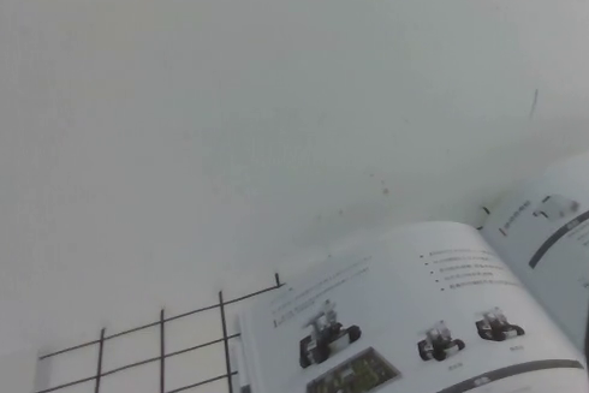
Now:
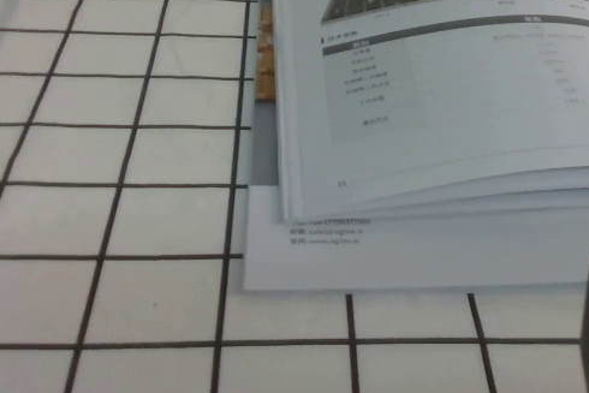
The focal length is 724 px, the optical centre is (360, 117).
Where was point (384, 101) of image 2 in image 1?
out of view
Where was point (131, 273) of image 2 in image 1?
out of view
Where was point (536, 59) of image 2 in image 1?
out of view
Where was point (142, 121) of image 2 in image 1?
out of view
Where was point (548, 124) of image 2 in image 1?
out of view
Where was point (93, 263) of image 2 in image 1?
out of view
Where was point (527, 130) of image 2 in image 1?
out of view
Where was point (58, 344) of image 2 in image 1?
out of view
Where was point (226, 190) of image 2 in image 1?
out of view
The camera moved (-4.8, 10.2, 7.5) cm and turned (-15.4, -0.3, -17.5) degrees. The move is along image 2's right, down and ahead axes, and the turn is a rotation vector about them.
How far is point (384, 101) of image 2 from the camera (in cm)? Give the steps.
Same point in image 1: out of view, so can't triangulate
Estimated depth: about 34.5 cm
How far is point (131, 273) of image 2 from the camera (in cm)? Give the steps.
Same point in image 1: out of view, so can't triangulate
Estimated depth: about 30.4 cm
